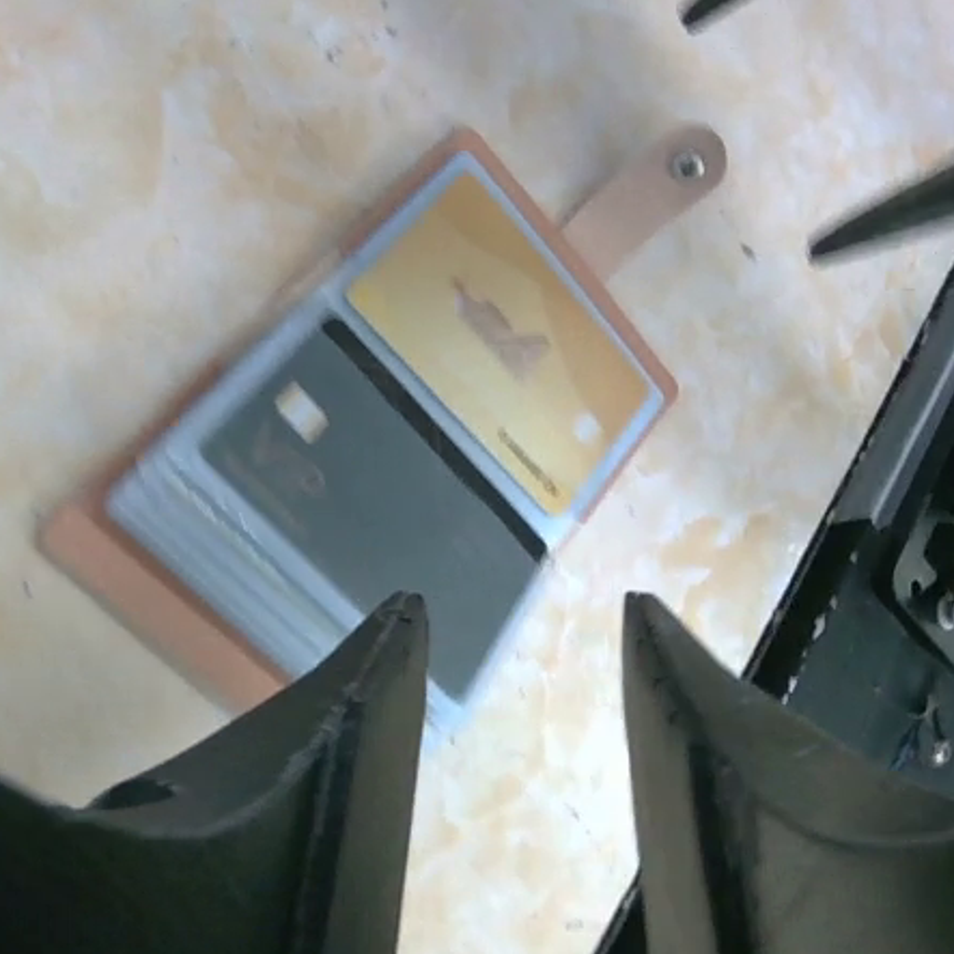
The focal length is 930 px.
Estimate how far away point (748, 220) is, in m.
0.328
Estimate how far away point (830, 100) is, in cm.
35.7
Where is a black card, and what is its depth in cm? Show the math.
Location: (332, 451)
Endpoints: (264, 381), (505, 621)
Size in pixels = √((505 - 264)² + (621 - 381)²) = 340 px
Actual size ≈ 8.3 cm
Depth = focal length · actual size / size in pixels = 930 · 8.3 / 340 = 22.7 cm
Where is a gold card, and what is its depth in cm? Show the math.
Location: (464, 300)
Endpoints: (406, 232), (609, 449)
Size in pixels = √((609 - 406)² + (449 - 232)²) = 297 px
Actual size ≈ 8.4 cm
Depth = focal length · actual size / size in pixels = 930 · 8.4 / 297 = 26.3 cm
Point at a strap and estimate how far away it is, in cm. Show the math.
Location: (675, 173)
Endpoints: (579, 251), (719, 135)
Size in pixels = √((719 - 579)² + (251 - 135)²) = 182 px
Actual size ≈ 5.2 cm
Depth = focal length · actual size / size in pixels = 930 · 5.2 / 182 = 26.6 cm
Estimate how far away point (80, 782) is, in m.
0.202
